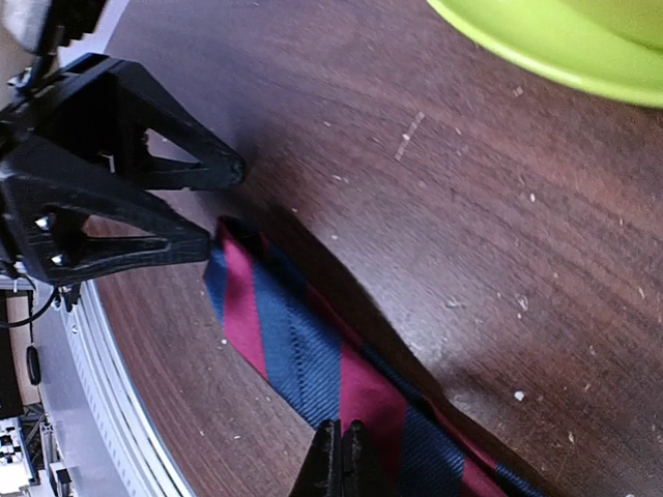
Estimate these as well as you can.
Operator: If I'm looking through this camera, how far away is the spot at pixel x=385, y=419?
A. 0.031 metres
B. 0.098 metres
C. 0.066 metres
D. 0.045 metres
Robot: B
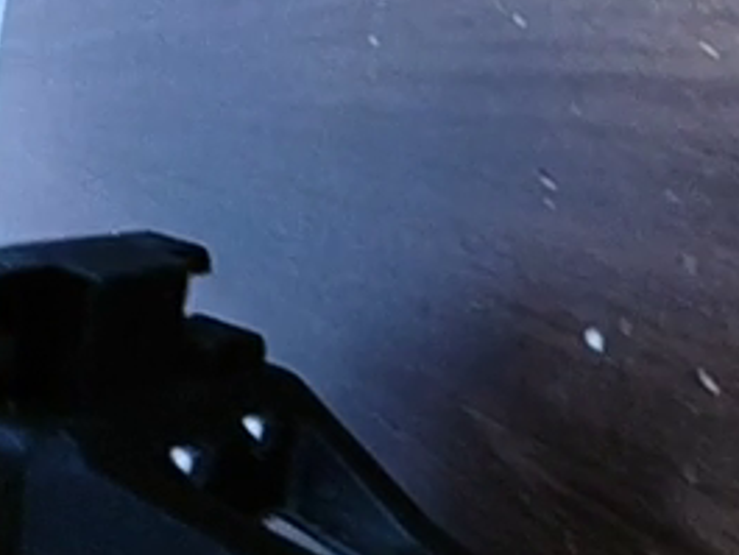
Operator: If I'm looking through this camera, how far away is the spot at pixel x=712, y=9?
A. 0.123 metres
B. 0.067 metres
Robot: A
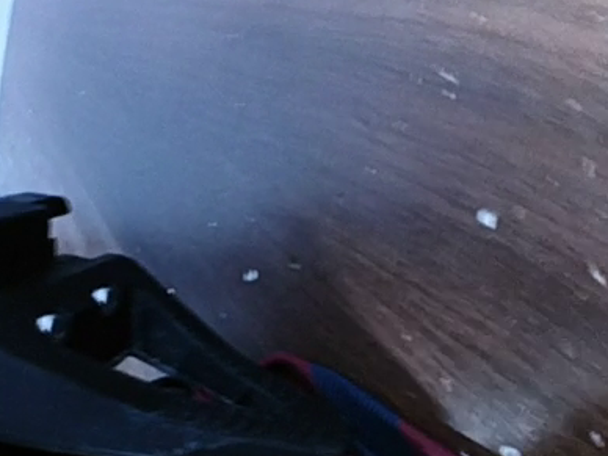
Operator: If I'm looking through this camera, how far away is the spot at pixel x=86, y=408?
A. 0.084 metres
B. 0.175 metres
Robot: A
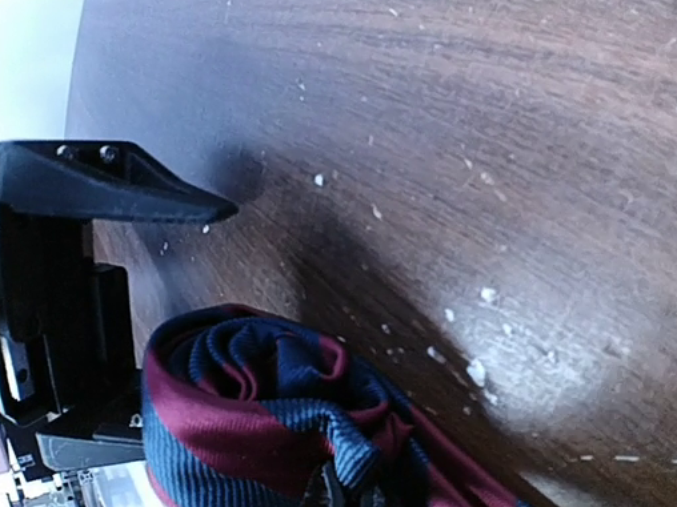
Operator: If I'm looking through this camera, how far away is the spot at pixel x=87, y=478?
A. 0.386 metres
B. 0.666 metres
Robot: B
